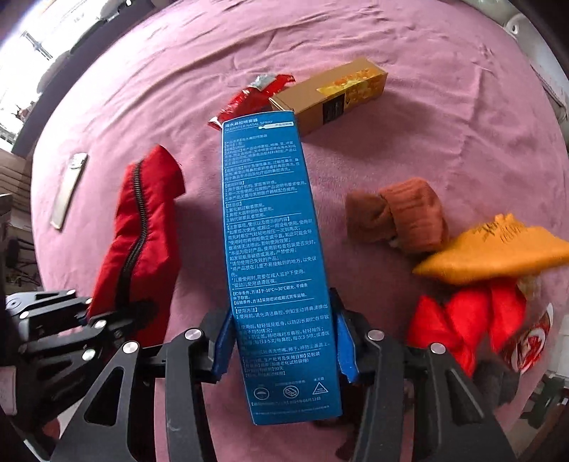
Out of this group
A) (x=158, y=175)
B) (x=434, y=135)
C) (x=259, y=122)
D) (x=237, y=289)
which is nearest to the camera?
(x=237, y=289)

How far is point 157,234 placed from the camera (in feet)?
0.427

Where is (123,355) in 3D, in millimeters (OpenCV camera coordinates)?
(-59, 43, 56)

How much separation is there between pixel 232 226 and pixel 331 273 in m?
0.090

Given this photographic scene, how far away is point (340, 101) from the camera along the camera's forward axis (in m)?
0.169

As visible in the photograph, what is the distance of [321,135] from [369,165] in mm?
53

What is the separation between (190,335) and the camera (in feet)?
0.241

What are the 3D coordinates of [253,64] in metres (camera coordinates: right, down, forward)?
(-0.043, -0.247, 0.234)

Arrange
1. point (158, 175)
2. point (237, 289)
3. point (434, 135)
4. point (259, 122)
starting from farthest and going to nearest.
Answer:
point (434, 135) → point (158, 175) → point (259, 122) → point (237, 289)

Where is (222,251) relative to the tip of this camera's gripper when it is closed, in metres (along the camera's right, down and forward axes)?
(-0.052, -0.026, 0.049)

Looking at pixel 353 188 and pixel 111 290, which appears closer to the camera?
pixel 111 290

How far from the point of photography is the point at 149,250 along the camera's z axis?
12.7 centimetres

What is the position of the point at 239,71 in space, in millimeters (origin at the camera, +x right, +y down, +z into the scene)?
(-61, -231, 234)

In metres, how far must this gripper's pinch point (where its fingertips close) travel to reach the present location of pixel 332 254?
0.055

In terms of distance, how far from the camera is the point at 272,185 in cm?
10.4

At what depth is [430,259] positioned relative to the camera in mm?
129

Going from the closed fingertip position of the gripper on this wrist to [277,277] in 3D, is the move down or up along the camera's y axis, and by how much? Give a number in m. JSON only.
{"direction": "up", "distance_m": 0.020}

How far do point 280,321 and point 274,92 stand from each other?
0.716ft

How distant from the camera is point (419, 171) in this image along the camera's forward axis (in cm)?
16.5

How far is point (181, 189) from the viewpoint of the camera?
15.7 cm

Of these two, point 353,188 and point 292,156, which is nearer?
point 292,156

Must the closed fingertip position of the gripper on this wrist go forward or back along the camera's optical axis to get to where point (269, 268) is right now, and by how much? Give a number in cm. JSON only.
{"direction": "back", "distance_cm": 3.4}

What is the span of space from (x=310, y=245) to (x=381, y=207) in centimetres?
7.6

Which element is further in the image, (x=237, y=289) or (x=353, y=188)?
(x=353, y=188)

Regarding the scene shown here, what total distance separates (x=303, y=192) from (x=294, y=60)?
0.251 metres

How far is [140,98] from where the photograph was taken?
0.259m

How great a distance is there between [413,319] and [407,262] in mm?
50
